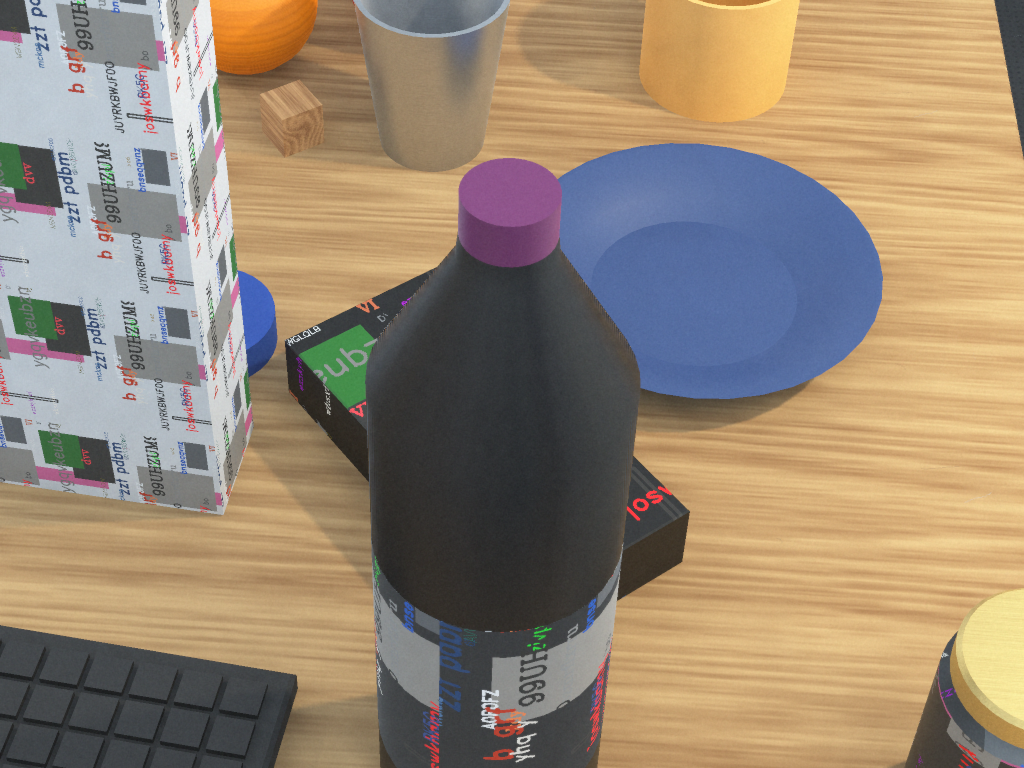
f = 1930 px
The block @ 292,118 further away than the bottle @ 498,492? yes
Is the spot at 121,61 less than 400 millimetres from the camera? no
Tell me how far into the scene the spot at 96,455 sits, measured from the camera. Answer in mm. 854 millimetres
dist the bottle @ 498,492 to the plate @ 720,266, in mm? 422 millimetres
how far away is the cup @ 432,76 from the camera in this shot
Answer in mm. 978 millimetres
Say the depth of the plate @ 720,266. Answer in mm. 986 millimetres
